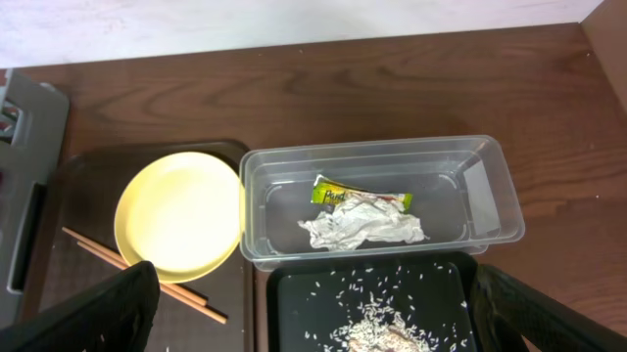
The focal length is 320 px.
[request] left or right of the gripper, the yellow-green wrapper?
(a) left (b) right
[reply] b
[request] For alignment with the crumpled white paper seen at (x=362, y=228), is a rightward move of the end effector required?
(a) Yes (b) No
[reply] a
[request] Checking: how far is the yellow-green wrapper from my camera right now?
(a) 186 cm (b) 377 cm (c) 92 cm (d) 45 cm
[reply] d
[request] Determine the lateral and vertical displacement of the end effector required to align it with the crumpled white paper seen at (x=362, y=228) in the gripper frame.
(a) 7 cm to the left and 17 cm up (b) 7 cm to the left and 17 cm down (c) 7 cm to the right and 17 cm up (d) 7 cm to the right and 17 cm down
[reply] d
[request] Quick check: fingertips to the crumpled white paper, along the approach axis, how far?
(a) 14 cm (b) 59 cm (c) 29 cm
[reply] c
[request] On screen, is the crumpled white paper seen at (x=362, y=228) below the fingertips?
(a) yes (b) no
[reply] b
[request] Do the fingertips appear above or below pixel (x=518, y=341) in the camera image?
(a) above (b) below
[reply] a
